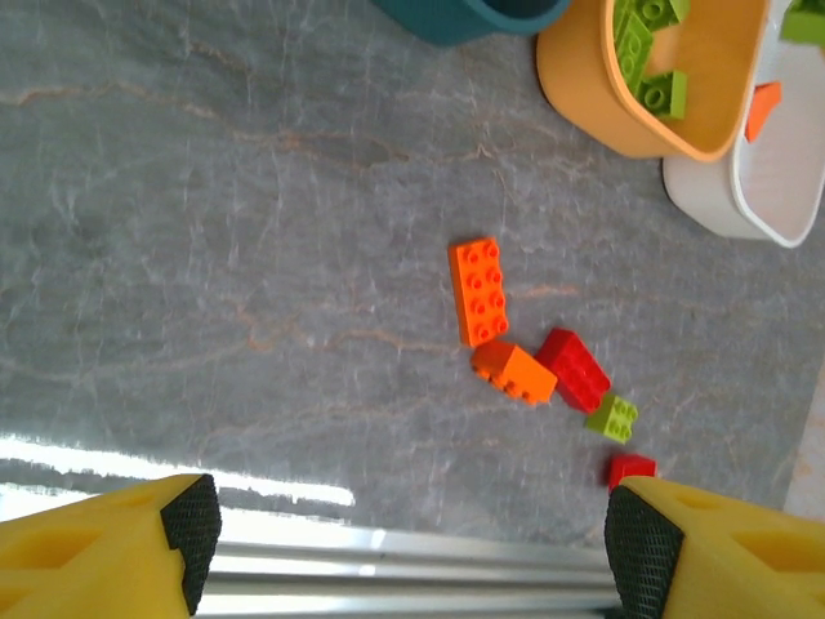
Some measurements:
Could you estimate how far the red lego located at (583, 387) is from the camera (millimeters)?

367 millimeters.

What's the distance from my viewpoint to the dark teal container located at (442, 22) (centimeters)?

Roughly 25 centimeters.

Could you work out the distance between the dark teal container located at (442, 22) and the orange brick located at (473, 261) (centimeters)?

About 13 centimeters apart.

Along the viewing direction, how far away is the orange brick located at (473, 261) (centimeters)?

It's 31 centimeters away.

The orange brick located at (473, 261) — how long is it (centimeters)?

close to 6 centimeters

